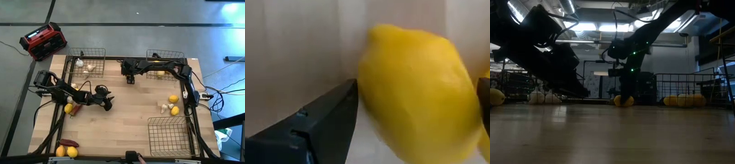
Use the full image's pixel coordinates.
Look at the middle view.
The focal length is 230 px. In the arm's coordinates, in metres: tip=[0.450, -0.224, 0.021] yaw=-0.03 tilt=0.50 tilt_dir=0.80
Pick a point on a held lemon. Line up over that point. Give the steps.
Held lemon: at (418, 103)
Going straight down, the gripper lands at: (414, 91)
Error right in the picture ≈ -0.009 m
Error up in the picture ≈ -0.001 m
Picture right, in the arm's axes = (cos(yaw), sin(yaw)) = (cos(-0.03), sin(-0.03)) = (1.000, -0.030)
Picture up, in the arm's axes = (-sin(yaw), cos(yaw)) = (0.030, 1.000)
Move = error right · picture right + error up · picture up = -0.009 · (1.000, -0.030) + (-0.001) · (0.030, 1.000) = (-0.009, -0.001) m
Goal = tip + move = (0.450, -0.224) + (-0.009, -0.001) = (0.441, -0.225) m
Distance to move = √((-0.009)² + (-0.001)²) = 0.009 m
Lined up to begin with (within 0.02 m)? 0.009 < 0.02, so yes
